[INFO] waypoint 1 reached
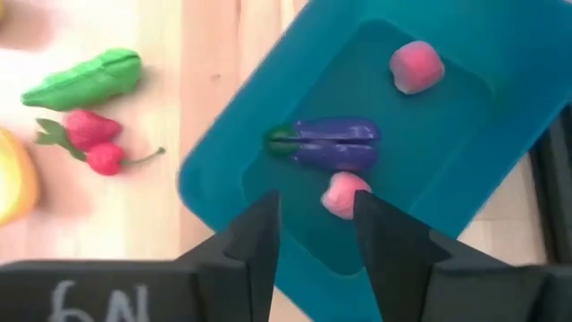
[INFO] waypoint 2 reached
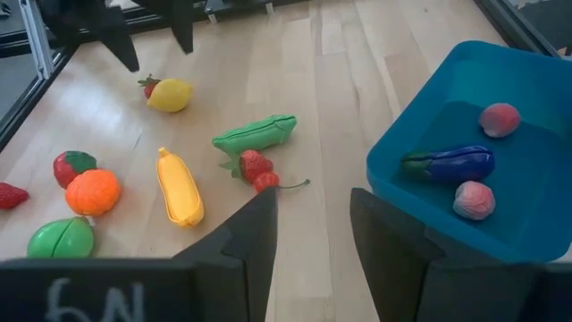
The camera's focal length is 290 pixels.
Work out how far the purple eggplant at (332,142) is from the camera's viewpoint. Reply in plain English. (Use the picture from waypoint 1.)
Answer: 180 mm.
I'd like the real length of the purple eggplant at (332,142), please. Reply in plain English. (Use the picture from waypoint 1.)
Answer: Somewhere around 68 mm.
